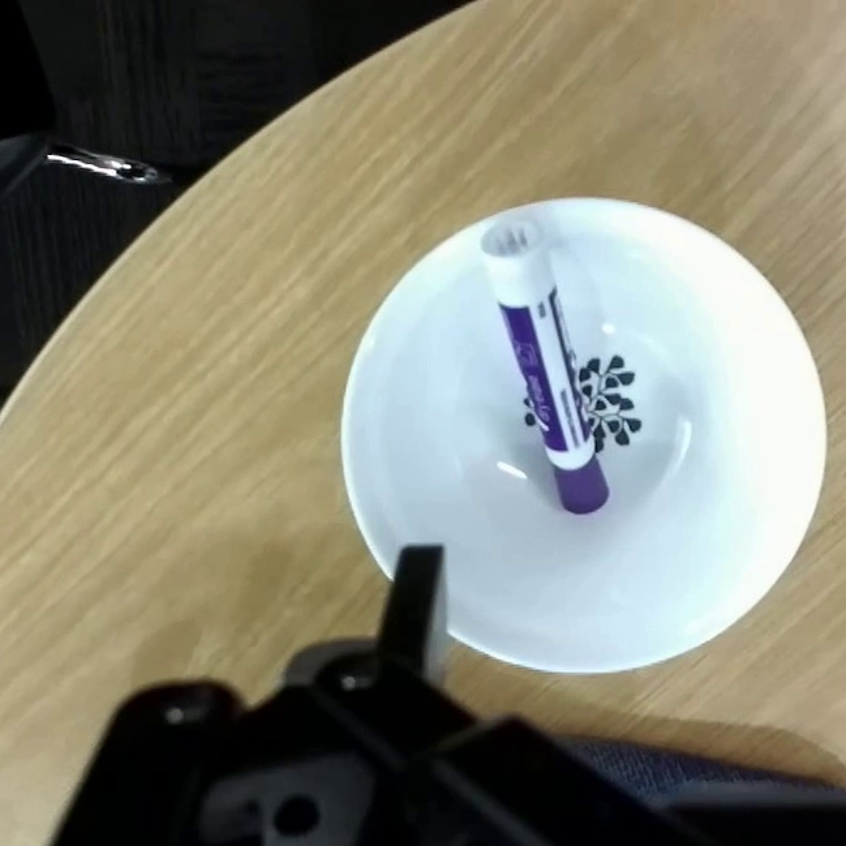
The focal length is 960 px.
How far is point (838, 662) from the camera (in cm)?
37.6
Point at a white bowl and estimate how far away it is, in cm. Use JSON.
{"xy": [759, 416], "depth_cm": 30.4}
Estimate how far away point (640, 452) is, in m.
0.350
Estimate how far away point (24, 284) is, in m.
1.059
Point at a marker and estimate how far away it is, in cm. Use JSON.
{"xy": [550, 377], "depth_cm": 29.2}
